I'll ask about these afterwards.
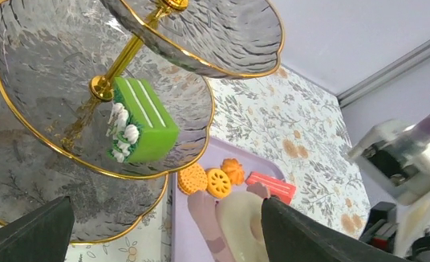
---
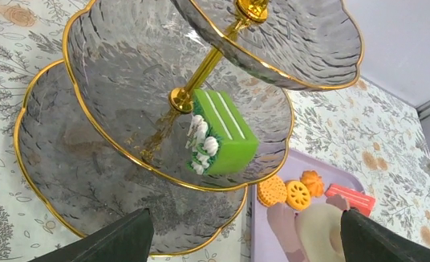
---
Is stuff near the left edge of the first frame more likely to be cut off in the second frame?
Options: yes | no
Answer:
no
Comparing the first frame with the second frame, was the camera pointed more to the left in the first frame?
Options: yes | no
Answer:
no
